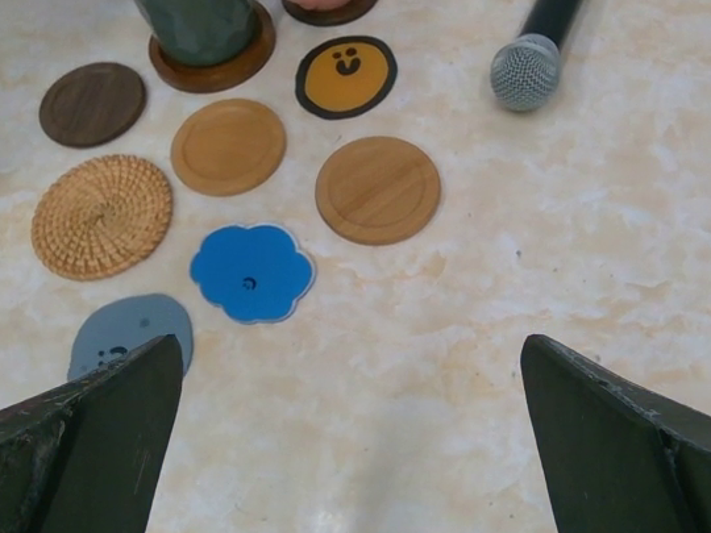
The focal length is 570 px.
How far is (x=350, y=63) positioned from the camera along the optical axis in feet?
1.548

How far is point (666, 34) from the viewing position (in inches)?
17.89

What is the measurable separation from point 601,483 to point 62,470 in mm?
90

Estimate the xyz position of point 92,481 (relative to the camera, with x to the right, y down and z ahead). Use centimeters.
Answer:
(-4.6, 3.7, 9.9)

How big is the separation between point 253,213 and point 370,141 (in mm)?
103

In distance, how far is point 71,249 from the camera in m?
0.415

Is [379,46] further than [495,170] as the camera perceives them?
Yes

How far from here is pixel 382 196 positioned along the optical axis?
407 mm

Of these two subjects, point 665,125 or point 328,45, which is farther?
point 328,45

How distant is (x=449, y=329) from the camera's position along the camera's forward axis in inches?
14.37

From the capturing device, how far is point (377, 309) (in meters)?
0.376

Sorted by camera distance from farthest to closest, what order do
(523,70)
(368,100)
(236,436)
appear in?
(368,100) → (523,70) → (236,436)

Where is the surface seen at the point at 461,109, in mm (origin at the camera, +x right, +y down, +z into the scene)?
(83, -122, 442)

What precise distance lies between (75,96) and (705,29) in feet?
1.720

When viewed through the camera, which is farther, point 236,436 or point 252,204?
point 252,204

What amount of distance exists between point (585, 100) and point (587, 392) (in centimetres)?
38.5

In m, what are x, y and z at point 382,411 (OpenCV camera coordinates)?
(0.017, 0.088, 0.347)

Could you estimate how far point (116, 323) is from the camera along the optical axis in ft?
1.278

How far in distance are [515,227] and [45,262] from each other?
0.337 m

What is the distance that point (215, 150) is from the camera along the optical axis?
0.442 meters

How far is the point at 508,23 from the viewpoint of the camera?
0.477 meters

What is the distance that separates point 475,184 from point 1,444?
1.207ft

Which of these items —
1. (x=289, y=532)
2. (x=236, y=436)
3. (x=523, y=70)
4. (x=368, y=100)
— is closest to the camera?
(x=289, y=532)
